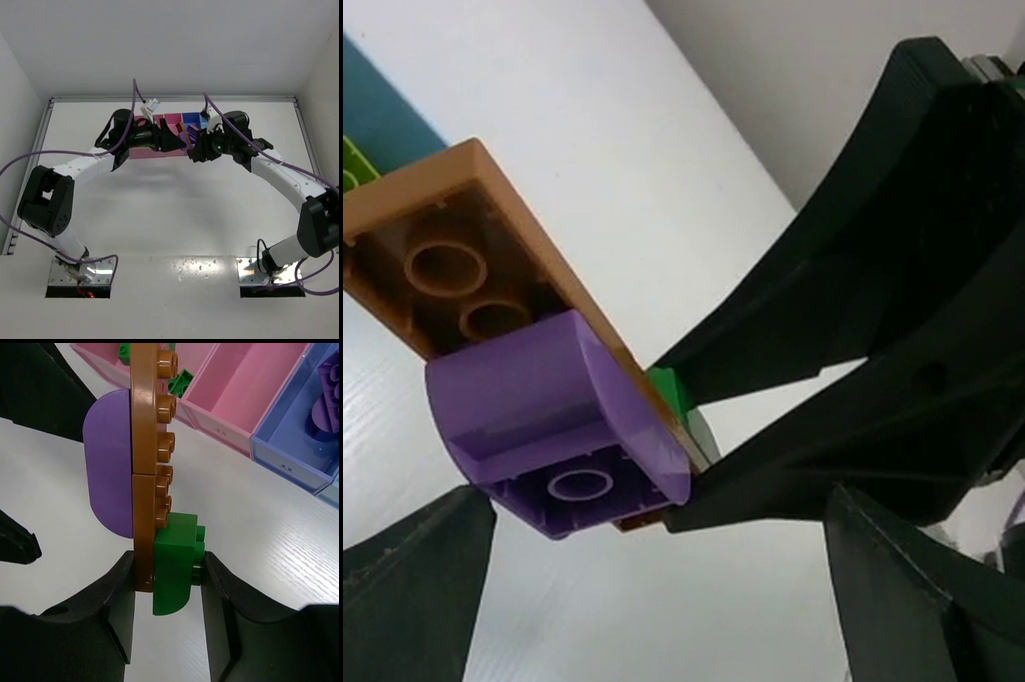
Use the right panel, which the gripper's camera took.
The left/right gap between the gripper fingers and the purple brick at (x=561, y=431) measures 1.6 centimeters left.
